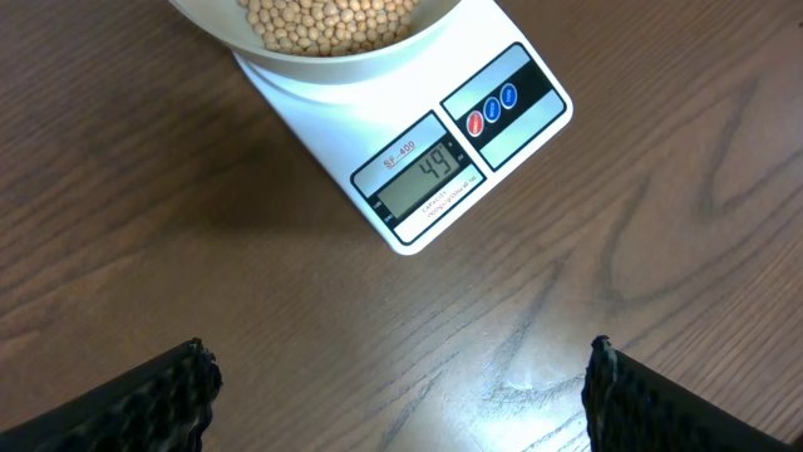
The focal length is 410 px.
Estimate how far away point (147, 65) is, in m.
0.264
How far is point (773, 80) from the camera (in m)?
0.295
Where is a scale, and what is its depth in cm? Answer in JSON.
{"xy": [419, 133], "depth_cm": 25.1}
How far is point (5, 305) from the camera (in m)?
0.244
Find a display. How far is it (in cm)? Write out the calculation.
Position in the image: (428, 173)
Edge pixels: (386, 206), (451, 156)
Apparent size = sqrt((451 - 386)^2 + (206 - 156)^2) = 82 px
Physical size: about 5.1 cm
Depth = focal length * physical size / apparent size = 410 * 5.1 / 82 = 25.5 cm
